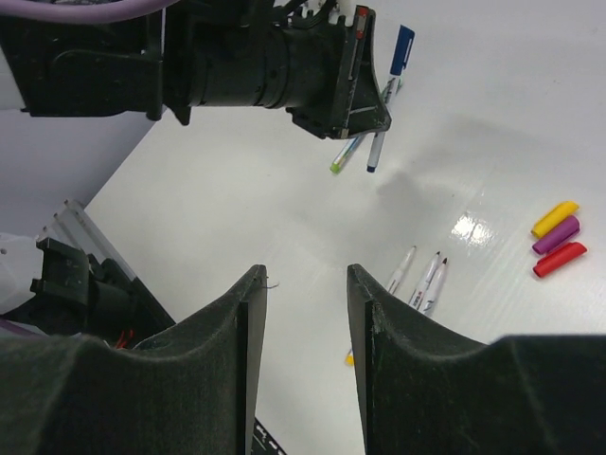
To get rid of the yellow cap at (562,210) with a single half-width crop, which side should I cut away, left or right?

right

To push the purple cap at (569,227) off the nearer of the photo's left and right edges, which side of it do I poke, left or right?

left

